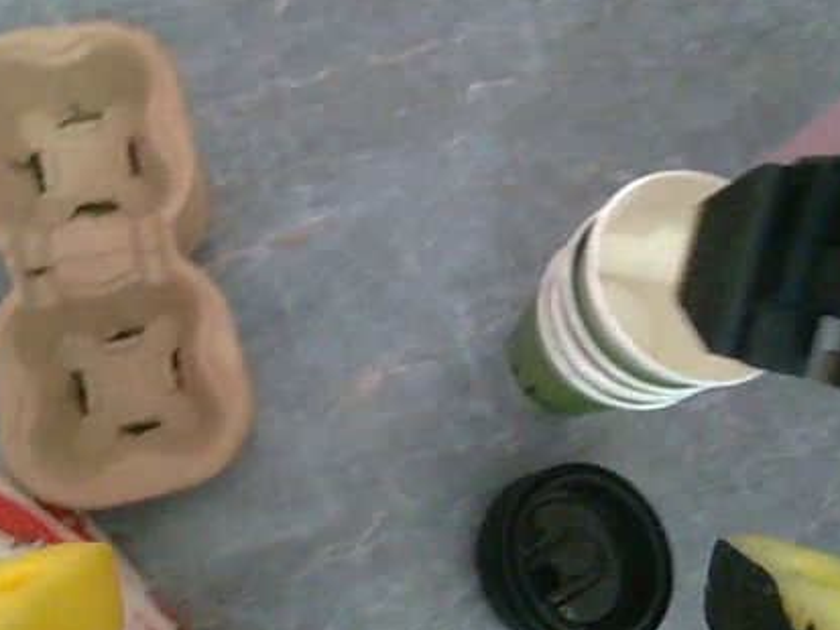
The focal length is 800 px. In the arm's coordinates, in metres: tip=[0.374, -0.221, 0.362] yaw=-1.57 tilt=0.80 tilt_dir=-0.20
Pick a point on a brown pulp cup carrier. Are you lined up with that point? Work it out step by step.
Brown pulp cup carrier: at (116, 368)
Where the gripper would land if lowered vertically: (279, 563)
Offset right in the picture ≈ -0.084 m
Offset up in the picture ≈ 0.090 m
Picture right, in the arm's axes = (cos(yaw), sin(yaw)) = (cos(-1.57), sin(-1.57)) = (0.001, -1.000)
Picture up, in the arm's axes = (-sin(yaw), cos(yaw)) = (1.000, 0.001)
Move = offset right × picture right + offset up × picture up = -0.084 × (0.001, -1.000) + 0.090 × (1.000, 0.001) = (0.090, 0.084) m
Target = tip + move = (0.374, -0.221) + (0.090, 0.084) = (0.464, -0.137) m
Length of the move = √(0.090² + 0.084²) = 0.123 m
Lined up (within 0.02 m)? 0.123 ≥ 0.02, so no
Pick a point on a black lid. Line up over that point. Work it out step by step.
Black lid: at (574, 555)
Where the gripper would land if lowered vertically: (279, 563)
Offset right in the picture ≈ 0.146 m
Offset up in the picture ≈ 0.002 m
Picture right, in the arm's axes = (cos(yaw), sin(yaw)) = (cos(-1.57), sin(-1.57)) = (0.001, -1.000)
Picture up, in the arm's axes = (-sin(yaw), cos(yaw)) = (1.000, 0.001)
Move = offset right × picture right + offset up × picture up = 0.146 × (0.001, -1.000) + 0.002 × (1.000, 0.001) = (0.002, -0.146) m
Target = tip + move = (0.374, -0.221) + (0.002, -0.146) = (0.376, -0.367) m
Length of the move = √(0.002² + (-0.146)²) = 0.146 m
Lined up before the move (within 0.02 m)? 0.146 ≥ 0.02, so no
